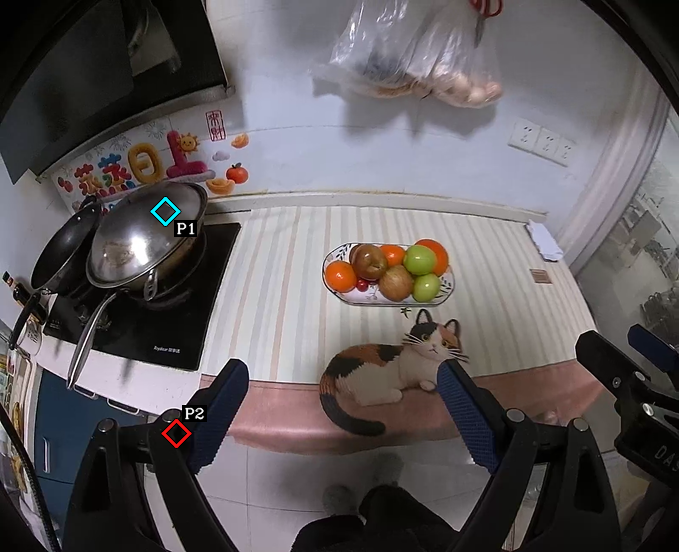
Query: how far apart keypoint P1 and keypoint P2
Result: 51.6 cm
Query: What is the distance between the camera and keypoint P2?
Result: 6.4 cm
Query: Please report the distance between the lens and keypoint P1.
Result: 42.8 cm
